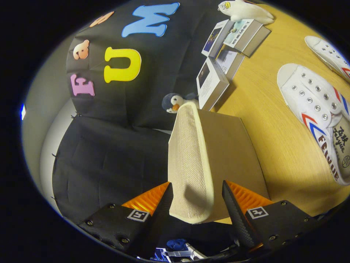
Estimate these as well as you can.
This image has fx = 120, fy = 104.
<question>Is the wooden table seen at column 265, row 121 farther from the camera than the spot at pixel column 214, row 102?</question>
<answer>No</answer>
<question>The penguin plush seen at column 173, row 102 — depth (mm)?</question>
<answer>515 millimetres from the camera.</answer>
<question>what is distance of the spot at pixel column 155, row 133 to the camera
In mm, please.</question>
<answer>Its depth is about 1169 millimetres.</answer>
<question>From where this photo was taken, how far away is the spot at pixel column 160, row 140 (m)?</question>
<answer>About 1.131 metres.</answer>
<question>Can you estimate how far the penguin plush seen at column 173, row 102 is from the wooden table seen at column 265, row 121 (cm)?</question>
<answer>38.6 centimetres or so.</answer>
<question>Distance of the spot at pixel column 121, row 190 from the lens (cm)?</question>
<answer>The spot at pixel column 121, row 190 sits about 73.1 centimetres away.</answer>
